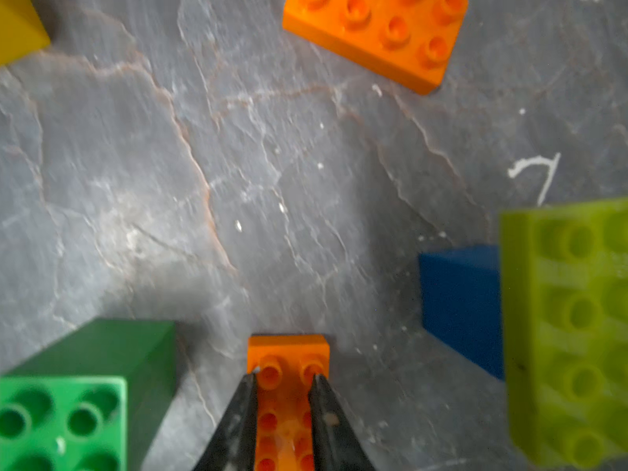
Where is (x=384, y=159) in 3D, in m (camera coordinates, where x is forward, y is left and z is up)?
(0.110, -0.027, 0.028)

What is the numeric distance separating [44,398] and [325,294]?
89 mm

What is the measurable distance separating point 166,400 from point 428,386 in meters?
0.107

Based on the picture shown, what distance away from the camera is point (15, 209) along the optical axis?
8.5 cm

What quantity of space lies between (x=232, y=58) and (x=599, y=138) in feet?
0.519

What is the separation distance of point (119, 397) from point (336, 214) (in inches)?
3.46

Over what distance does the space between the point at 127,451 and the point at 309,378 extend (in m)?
0.057

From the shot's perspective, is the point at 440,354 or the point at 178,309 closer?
the point at 178,309

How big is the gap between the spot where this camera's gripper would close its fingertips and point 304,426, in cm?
1.6

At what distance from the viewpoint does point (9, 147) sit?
83 mm

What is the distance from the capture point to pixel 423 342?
119 mm

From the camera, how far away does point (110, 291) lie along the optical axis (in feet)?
0.305

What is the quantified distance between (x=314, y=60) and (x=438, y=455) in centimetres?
16.6

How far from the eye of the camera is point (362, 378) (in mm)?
115

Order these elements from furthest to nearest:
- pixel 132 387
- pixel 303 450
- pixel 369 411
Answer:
pixel 369 411
pixel 303 450
pixel 132 387

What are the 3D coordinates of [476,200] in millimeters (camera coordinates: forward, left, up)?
(119, -68, 14)

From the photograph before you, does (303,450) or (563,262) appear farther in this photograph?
(303,450)

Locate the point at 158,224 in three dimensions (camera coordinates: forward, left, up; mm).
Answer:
(95, 59, 4)

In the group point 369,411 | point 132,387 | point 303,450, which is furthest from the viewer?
point 369,411

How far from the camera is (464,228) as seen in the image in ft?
0.390

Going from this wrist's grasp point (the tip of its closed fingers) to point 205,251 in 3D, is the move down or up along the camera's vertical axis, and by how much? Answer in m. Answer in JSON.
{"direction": "up", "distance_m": 0.045}

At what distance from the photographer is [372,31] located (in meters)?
0.097

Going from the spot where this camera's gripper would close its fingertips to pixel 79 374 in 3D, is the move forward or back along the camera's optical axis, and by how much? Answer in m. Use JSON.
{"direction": "back", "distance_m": 0.032}

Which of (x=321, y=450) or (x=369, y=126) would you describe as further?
(x=369, y=126)

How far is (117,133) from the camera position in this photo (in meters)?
0.090

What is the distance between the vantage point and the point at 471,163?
0.385ft

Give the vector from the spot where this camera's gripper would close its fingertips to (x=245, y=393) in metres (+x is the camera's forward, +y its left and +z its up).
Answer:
(-0.014, 0.013, 0.005)
